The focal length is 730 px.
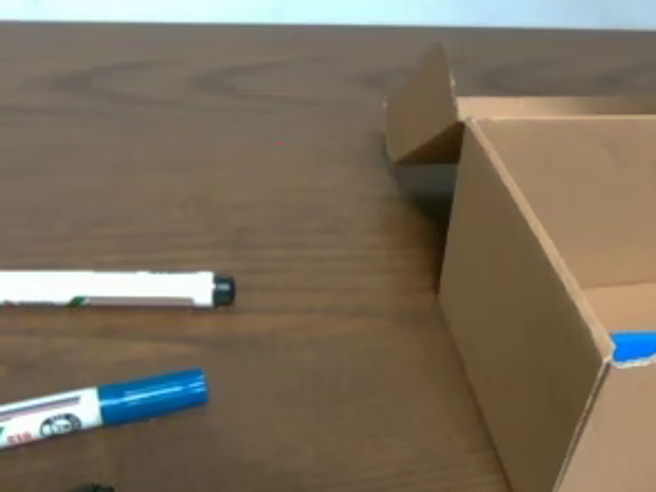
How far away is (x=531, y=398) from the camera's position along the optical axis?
0.809ft

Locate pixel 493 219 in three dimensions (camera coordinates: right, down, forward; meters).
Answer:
(0.064, -0.010, 0.275)

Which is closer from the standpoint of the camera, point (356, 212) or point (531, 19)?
point (356, 212)

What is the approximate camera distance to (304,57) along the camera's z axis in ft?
1.865

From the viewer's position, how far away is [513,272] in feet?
0.845

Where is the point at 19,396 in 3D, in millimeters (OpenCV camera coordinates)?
(-118, 59, 307)

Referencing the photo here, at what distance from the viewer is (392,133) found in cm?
39.6

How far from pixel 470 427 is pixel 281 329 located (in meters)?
0.097

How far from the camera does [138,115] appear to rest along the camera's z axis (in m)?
0.483

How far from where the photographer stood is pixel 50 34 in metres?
0.570

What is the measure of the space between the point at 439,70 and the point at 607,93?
27.8cm

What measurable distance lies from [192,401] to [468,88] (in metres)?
0.341

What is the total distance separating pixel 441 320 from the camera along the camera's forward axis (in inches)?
13.62

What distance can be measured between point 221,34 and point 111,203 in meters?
0.228

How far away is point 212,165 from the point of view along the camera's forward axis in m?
0.443

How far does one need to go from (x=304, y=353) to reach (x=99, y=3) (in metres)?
0.381

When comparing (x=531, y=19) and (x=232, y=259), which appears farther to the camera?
(x=531, y=19)

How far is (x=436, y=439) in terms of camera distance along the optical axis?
0.291 m

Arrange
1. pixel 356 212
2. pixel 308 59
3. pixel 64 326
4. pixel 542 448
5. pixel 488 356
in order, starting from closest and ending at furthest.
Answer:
pixel 542 448 → pixel 488 356 → pixel 64 326 → pixel 356 212 → pixel 308 59

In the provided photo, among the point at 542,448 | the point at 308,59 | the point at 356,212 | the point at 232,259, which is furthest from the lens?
the point at 308,59

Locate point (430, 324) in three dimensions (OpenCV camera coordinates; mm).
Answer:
(50, 37, 343)

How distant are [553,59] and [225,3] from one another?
26.9 cm

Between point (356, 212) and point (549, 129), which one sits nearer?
point (549, 129)
